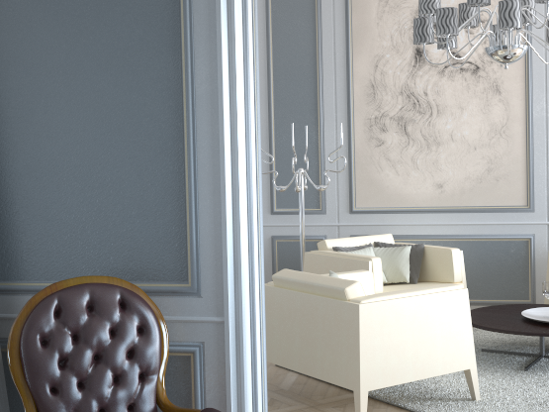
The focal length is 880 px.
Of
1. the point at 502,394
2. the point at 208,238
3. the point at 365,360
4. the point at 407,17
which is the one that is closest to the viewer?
the point at 208,238

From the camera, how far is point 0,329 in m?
3.02

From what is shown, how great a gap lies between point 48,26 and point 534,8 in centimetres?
324

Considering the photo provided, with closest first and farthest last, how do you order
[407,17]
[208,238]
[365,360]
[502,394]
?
1. [208,238]
2. [365,360]
3. [502,394]
4. [407,17]

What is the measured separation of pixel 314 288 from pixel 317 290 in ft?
0.07

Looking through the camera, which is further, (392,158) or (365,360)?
(392,158)

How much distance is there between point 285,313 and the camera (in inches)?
167

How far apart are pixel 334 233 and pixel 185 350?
366 centimetres

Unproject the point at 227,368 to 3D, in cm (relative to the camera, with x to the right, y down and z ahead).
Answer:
(-15, 53, 286)

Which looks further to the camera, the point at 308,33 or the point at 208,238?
the point at 308,33

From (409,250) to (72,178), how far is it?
129 inches

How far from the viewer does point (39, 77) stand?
2.94 m

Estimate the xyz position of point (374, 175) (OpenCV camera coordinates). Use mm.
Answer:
(725, -220, 6373)

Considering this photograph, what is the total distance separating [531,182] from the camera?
20.2 feet

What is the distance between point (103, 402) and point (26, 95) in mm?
1063

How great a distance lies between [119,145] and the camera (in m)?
2.90

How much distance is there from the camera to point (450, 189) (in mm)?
6273

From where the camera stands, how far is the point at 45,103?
2938 millimetres

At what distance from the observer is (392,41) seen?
6283 mm

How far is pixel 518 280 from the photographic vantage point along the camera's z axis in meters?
6.22

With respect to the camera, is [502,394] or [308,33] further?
[308,33]

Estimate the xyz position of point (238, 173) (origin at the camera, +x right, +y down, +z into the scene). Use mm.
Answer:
(-116, -104, 2838)

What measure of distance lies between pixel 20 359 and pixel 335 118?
13.6 ft
